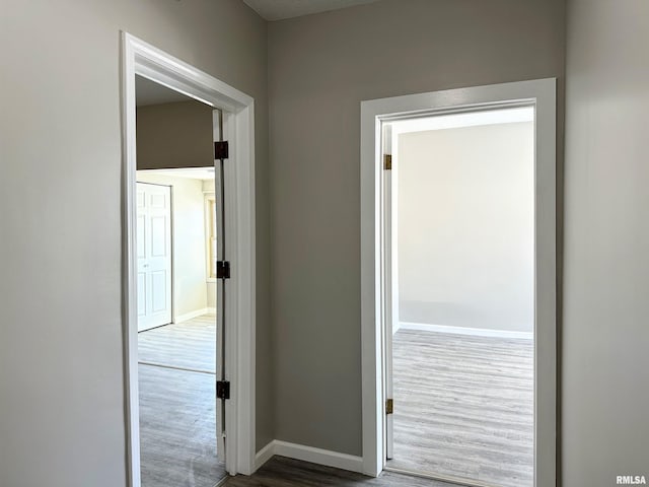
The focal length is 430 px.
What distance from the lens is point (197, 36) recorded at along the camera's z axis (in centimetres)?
205

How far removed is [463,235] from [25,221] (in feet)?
17.6

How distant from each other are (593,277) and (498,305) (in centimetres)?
451

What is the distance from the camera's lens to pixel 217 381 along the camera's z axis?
2586 mm

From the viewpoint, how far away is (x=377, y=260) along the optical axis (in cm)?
248

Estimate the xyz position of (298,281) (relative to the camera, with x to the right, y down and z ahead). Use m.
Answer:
(-0.16, 0.23, 2.66)

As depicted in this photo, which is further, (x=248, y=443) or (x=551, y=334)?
(x=248, y=443)

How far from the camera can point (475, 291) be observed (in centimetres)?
583

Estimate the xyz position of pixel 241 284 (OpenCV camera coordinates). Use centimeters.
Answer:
(-48, 24, 250)

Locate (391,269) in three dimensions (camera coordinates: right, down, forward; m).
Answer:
(0.41, 0.16, 2.62)

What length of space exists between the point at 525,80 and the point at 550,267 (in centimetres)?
93

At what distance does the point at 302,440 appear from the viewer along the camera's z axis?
266cm

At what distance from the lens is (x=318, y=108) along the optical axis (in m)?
2.57

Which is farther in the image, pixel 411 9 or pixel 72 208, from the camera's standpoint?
pixel 411 9

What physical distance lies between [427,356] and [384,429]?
2385 millimetres

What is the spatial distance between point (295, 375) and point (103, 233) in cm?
154

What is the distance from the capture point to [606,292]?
1273 millimetres

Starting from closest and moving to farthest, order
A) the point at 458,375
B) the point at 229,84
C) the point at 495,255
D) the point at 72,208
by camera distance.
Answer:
1. the point at 72,208
2. the point at 229,84
3. the point at 458,375
4. the point at 495,255

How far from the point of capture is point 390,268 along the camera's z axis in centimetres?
260

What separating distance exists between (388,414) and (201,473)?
116 centimetres

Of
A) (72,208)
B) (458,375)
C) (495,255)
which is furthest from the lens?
(495,255)

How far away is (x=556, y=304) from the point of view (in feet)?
6.91

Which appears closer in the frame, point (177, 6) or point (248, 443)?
point (177, 6)
